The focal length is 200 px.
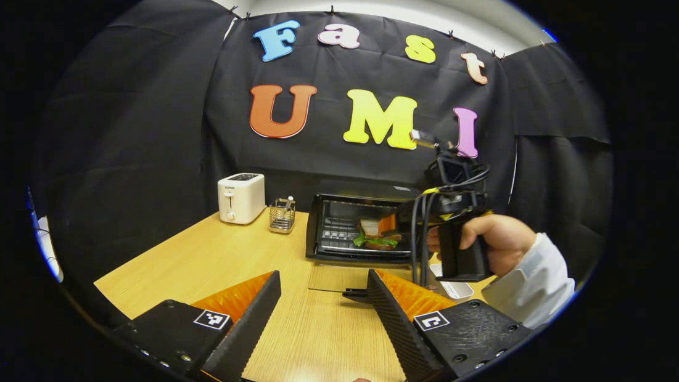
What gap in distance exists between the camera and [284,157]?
0.768 metres

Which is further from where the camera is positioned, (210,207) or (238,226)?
(210,207)

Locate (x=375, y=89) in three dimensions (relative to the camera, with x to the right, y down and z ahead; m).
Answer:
(0.165, -0.509, 0.758)

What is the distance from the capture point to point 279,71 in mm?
711

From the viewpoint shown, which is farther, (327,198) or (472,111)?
(472,111)

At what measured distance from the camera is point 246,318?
0.071m

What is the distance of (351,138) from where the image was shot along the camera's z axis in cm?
78.0

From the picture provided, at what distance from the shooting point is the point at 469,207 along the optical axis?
191 mm

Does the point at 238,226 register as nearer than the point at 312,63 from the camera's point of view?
Yes

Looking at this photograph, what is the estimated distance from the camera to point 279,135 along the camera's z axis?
75.8cm

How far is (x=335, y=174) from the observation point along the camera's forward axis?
0.790 m

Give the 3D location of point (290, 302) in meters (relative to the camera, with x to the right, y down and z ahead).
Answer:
(-0.083, 0.221, 0.285)

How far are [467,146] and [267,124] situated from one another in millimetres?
926

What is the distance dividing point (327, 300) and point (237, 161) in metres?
0.718

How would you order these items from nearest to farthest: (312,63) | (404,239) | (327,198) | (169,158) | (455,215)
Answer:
(455,215)
(327,198)
(404,239)
(169,158)
(312,63)

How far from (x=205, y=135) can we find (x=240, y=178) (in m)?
0.387

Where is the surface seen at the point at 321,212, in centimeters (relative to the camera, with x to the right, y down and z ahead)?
(-3.7, 5.1, 40.8)

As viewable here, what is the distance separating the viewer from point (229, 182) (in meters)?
0.515

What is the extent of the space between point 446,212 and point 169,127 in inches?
34.60

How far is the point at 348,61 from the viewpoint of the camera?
0.725 metres

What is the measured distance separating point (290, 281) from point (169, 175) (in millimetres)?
673

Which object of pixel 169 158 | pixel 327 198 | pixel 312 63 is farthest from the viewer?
pixel 312 63

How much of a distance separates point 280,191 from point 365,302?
2.010 feet
